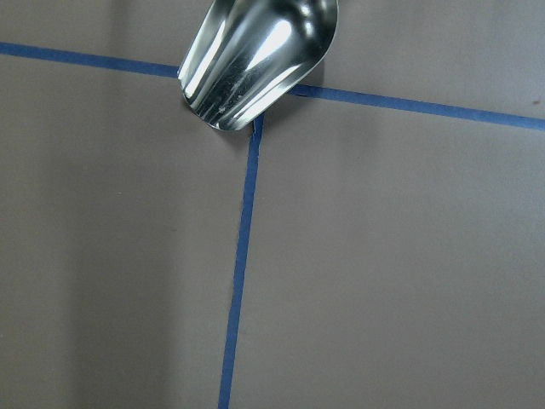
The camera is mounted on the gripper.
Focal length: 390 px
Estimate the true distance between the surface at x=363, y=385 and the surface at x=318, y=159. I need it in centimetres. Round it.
approx. 22 cm
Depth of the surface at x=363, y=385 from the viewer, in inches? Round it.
approx. 15 in
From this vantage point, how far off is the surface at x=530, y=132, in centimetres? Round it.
approx. 37 cm
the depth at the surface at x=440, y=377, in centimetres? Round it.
approx. 38 cm
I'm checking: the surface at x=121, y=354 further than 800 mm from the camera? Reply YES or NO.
NO
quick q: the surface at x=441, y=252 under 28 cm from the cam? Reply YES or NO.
NO
